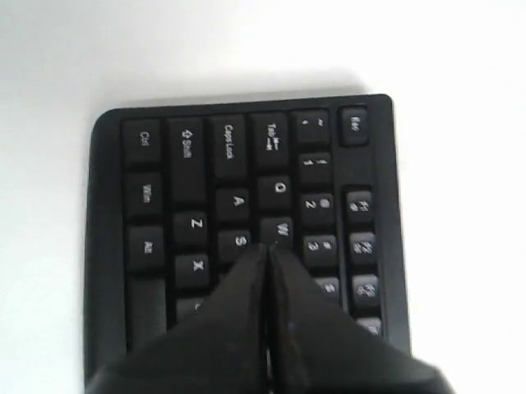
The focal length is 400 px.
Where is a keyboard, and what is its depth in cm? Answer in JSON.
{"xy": [192, 184], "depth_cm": 18.1}
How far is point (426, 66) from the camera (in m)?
0.210
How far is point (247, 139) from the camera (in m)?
0.183
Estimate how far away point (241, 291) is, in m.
0.086
